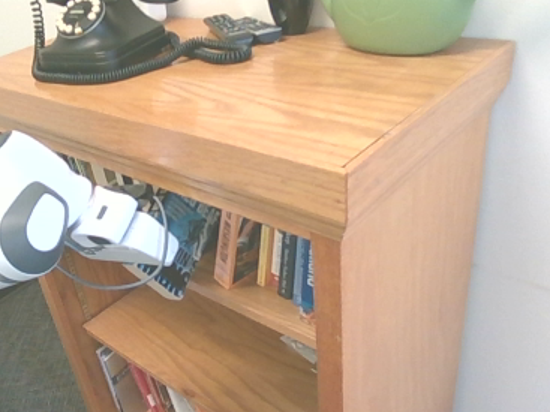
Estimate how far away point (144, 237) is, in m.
0.743
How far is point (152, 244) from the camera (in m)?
0.747
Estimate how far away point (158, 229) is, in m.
0.754
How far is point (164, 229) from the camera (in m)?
0.759
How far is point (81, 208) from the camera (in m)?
0.740
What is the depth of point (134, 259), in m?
0.809
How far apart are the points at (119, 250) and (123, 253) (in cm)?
0.8
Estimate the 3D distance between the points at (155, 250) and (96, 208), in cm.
9.1
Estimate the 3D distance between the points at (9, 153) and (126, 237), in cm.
17.1
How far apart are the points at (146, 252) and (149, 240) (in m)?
0.015
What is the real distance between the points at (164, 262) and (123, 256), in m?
0.081
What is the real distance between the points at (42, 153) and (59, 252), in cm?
12.4
